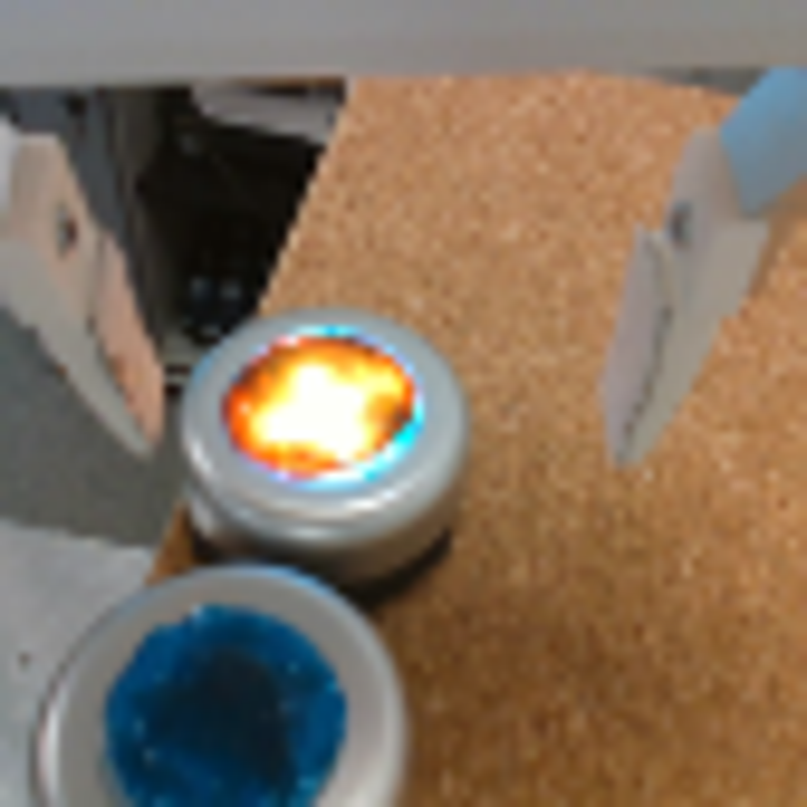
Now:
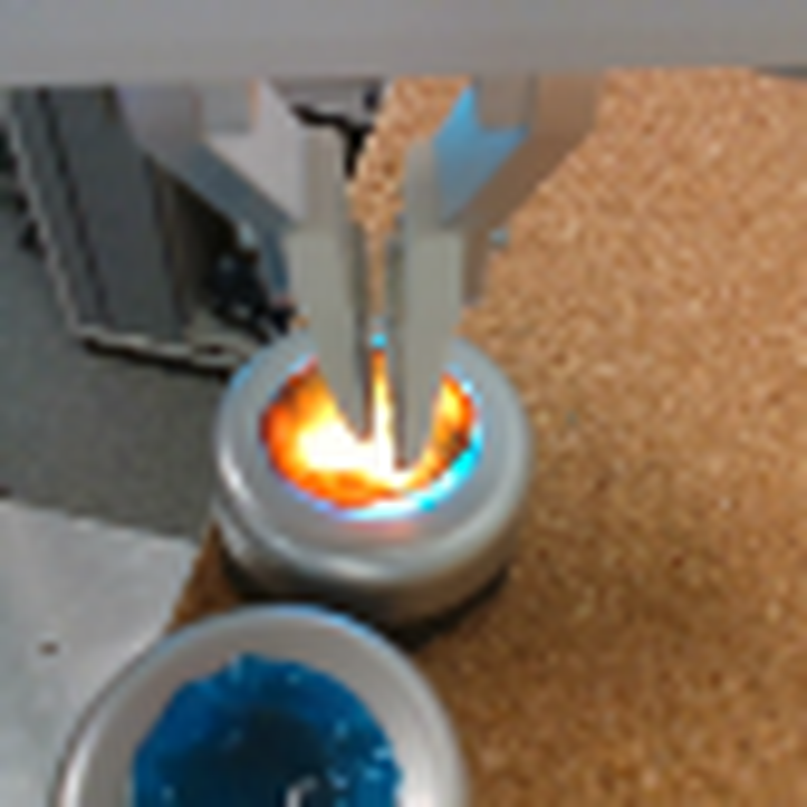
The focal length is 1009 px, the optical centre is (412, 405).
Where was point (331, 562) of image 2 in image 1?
[286, 525]
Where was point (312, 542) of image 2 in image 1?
[268, 509]
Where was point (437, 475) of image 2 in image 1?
[381, 447]
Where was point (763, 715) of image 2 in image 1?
[680, 663]
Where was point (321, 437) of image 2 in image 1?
[278, 413]
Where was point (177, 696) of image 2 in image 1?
[148, 640]
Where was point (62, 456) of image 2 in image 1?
[34, 476]
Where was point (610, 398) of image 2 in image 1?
[546, 385]
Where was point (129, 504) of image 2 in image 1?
[103, 523]
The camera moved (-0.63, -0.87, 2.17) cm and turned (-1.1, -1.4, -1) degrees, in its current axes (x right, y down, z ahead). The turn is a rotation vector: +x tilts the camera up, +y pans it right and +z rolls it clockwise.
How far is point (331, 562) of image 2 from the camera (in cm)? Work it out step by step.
Same point in image 1: (286, 525)
Lens distortion: small
Without the rotation = (286, 525) rotated by (1.1, 1.4, 1) degrees = (309, 503)
Parallax in y = 503 − 562 = -59 px
Pixels from centre = 503 − 405 = 98 px
Depth = (focal length × move down − pixels from centre × move ahead) / parallax = (1009 × (-0.87) − 98 × 2.17) / (-59) = (-877.83 − 212.66) / (-59) = -1090.49 / (-59) = 18.5 cm
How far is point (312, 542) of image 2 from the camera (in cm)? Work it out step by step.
Same point in image 1: (268, 509)
Lens distortion: small
Without the rotation = (268, 509) rotated by (1.1, 1.4, 1) degrees = (292, 487)
Parallax in y = 487 − 542 = -55 px
Pixels from centre = 487 − 405 = 82 px
Depth = (focal length × move down − pixels from centre × move ahead) / parallax = (1009 × (-0.87) − 82 × 2.17) / (-55) = (-877.83 − 177.94) / (-55) = -1055.77 / (-55) = 19.2 cm
